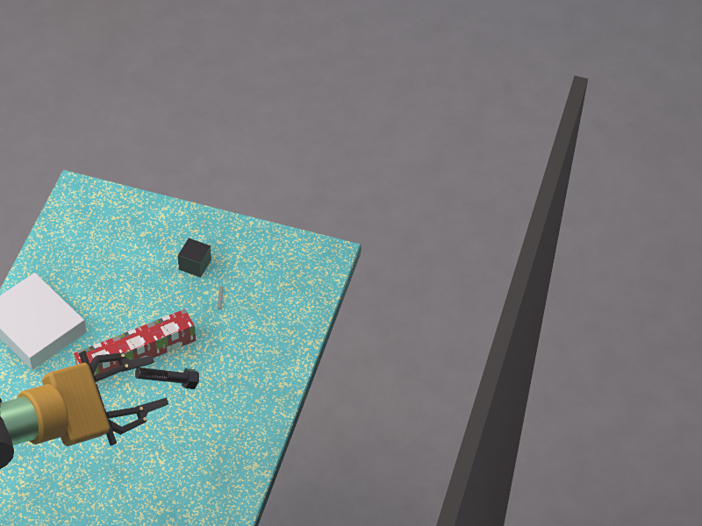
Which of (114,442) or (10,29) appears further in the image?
(10,29)

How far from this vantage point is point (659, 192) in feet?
13.855

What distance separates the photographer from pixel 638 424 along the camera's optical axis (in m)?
3.820

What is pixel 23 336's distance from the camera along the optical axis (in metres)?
2.738

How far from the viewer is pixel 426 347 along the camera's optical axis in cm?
393.0

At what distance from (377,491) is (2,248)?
106.8cm

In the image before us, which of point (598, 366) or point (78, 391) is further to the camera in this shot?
point (598, 366)

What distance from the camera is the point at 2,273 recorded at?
13.213 feet

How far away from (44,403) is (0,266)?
1.845 metres

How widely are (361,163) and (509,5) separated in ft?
2.209

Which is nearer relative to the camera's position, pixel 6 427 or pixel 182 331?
pixel 6 427

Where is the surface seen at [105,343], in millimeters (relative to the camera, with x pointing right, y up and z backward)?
(-379, -124, -2723)

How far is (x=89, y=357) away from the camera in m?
2.706

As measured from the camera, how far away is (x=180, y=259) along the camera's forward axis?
2843 mm

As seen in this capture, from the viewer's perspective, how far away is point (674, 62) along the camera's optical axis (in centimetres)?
448.8

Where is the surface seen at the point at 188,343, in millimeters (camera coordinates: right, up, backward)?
(-256, -126, -2776)

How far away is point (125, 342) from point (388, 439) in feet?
3.835
